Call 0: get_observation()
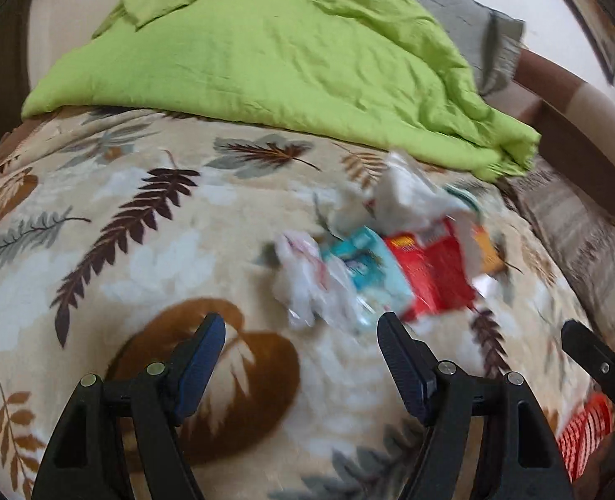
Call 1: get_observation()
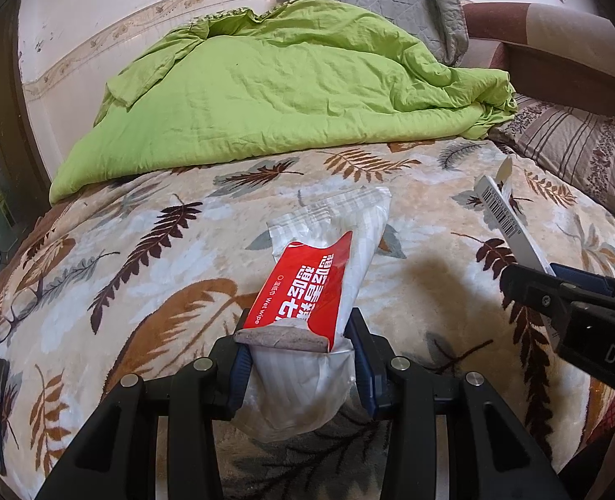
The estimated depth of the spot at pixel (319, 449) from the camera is 10.5 cm.
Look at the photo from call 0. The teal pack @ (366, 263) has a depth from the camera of 19.9 cm.
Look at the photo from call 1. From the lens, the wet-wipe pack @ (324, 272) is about 9.9 cm away.
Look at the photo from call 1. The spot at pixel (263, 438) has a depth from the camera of 9.1 cm.
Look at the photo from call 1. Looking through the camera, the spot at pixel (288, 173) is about 38.4 cm away.
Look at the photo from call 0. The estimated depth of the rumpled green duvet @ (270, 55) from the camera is 36.7 cm.
